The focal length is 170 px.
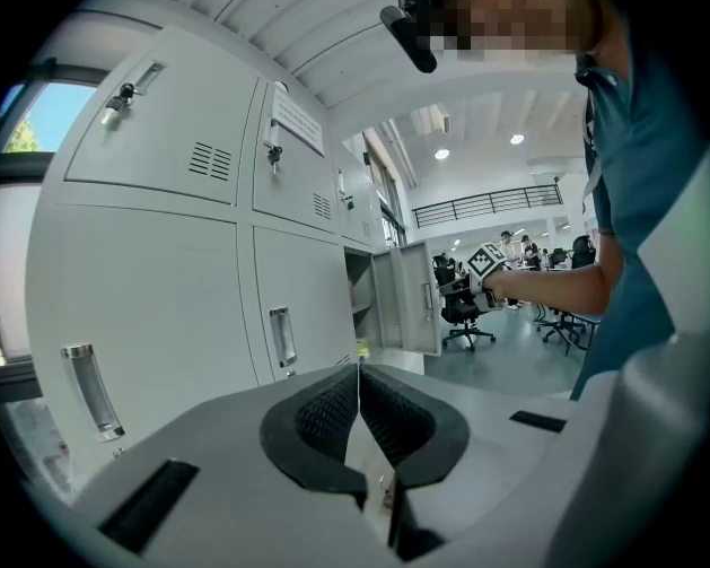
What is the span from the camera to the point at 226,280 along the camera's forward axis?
21.7 cm

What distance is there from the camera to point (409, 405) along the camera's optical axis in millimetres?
65

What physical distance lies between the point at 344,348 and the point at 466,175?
7864 millimetres

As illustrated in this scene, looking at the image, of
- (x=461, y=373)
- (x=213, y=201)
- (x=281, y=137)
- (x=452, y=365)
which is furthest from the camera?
(x=452, y=365)

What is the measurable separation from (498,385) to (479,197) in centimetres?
708.4

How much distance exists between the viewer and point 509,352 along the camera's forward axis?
1.499m

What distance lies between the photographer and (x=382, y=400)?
3.22 inches

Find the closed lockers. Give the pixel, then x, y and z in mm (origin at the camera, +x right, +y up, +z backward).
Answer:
(310,300), at (-99, -38, -373)

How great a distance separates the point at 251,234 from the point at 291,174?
202 millimetres

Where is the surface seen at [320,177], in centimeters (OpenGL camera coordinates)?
(-10.5, 31.7, -45.3)

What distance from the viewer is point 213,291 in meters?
0.199

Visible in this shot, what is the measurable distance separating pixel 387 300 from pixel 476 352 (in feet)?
5.951

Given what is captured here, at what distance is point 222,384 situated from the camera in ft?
0.610

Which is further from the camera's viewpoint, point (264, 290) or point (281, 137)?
point (281, 137)

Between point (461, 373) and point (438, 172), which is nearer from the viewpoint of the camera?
point (461, 373)

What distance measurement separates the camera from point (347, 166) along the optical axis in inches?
24.90

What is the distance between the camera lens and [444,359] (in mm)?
1767

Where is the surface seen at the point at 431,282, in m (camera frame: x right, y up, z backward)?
(0.288, 0.004, -0.605)
